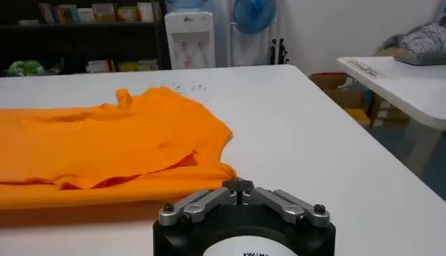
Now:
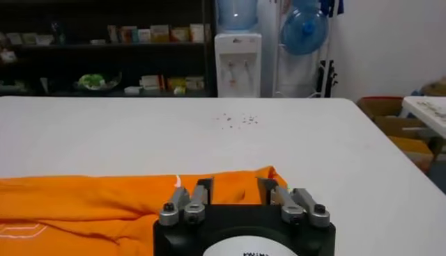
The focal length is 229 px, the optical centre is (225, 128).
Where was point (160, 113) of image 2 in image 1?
[105, 86]
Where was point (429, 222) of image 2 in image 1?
[351, 150]
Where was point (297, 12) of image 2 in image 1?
out of view
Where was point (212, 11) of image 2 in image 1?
out of view
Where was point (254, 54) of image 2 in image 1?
[207, 33]
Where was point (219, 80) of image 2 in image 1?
[173, 61]
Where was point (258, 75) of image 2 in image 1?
[213, 54]
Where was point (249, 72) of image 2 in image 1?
[203, 52]
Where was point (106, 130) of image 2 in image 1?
[42, 105]
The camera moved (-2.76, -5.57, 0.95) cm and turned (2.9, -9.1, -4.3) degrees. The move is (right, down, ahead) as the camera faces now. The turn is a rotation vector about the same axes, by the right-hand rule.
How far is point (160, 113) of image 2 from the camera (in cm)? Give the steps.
Same point in image 1: (105, 86)
Lens distortion: small
With the camera's turn undone = (105, 86) rotated by (-2.9, 9.1, 4.3) degrees = (152, 93)
Shift in y = 93 − 113 = -20 px
Pixels from centre = 93 − 128 = -35 px
Depth = (focal length × move down − pixels from centre × move ahead) ÷ shift = (229 × (-5.57) − (-35) × 0.95) ÷ (-20) = (-1275.53 − (-33.25)) ÷ (-20) = -1242.28 ÷ (-20) = 62.1 cm
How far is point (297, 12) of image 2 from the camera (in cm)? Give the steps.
Same point in image 1: out of view, so can't triangulate
Depth by eye ≈ 142.9 cm
